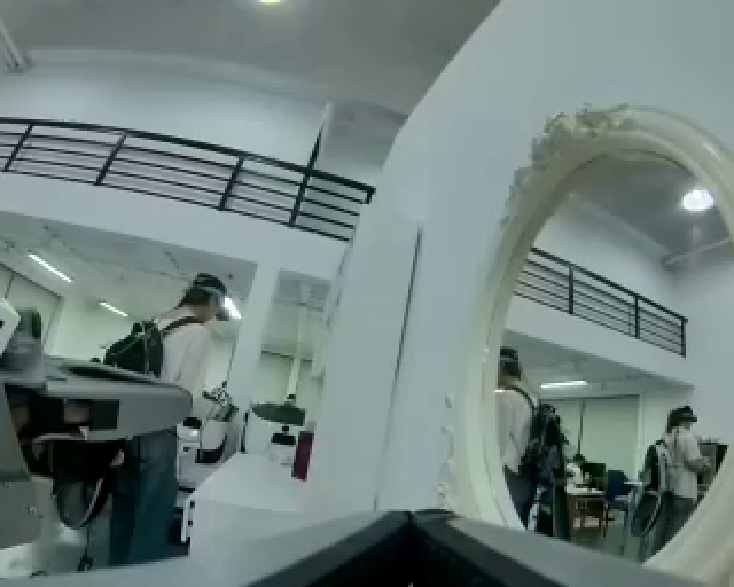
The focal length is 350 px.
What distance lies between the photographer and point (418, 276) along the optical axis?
128.2cm

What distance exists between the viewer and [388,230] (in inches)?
55.01

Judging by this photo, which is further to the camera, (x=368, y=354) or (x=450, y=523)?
(x=368, y=354)

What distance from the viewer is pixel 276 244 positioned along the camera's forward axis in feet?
12.040

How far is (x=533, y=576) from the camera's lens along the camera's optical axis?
5.4cm

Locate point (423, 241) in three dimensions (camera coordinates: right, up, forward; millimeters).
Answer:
(214, 201, 1324)

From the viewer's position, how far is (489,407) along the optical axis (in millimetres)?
574

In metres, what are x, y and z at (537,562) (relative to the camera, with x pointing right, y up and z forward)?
(0.038, -0.062, 0.060)

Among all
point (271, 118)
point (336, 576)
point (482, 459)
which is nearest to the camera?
point (336, 576)

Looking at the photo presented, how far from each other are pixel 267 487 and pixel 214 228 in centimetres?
298.8

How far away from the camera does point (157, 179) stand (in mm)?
3661

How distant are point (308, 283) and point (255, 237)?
73.9 centimetres

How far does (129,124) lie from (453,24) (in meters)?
4.018

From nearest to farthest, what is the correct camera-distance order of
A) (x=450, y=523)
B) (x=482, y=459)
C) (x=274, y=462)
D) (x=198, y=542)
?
(x=450, y=523)
(x=482, y=459)
(x=198, y=542)
(x=274, y=462)

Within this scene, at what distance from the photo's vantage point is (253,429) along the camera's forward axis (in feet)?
7.715

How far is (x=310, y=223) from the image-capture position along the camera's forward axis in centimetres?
393.0

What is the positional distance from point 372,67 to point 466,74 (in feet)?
10.516

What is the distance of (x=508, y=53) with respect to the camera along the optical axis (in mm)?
922

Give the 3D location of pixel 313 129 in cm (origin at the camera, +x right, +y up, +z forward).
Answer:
(-71.1, 210.1, 431.5)

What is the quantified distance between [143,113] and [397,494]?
5145 mm

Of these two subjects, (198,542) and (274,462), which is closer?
(198,542)

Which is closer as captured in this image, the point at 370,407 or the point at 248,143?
the point at 370,407

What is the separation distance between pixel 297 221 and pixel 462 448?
3.655 metres
